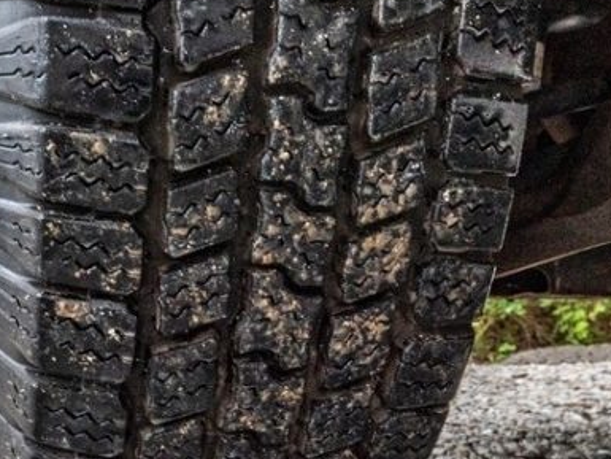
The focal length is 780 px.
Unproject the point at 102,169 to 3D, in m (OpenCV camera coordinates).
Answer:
(-0.14, -0.04, 0.52)

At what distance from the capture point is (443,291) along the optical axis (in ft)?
2.13

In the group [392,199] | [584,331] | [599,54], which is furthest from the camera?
[584,331]

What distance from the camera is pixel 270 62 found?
0.54 metres

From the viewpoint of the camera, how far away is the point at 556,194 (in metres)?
0.82

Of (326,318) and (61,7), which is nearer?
(61,7)

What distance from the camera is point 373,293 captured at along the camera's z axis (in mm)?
621

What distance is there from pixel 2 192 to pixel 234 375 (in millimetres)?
220

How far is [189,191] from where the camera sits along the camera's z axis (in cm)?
54

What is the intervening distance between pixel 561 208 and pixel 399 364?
0.25m

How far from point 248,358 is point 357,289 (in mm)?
98

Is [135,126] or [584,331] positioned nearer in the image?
[135,126]

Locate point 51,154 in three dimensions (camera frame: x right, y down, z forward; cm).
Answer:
(-17, -5, 50)

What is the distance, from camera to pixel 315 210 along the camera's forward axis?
57cm

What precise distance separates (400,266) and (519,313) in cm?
427

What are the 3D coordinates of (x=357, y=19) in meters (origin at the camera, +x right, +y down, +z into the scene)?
(0.03, -0.14, 0.57)

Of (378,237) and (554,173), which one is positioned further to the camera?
(554,173)

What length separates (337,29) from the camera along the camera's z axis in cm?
56

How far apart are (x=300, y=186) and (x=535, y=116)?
339 millimetres

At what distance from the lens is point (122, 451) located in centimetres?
58

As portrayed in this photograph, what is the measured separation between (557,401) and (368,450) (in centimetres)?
204

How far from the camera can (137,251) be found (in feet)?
1.75

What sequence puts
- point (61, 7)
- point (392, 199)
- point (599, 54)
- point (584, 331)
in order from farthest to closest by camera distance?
1. point (584, 331)
2. point (599, 54)
3. point (392, 199)
4. point (61, 7)
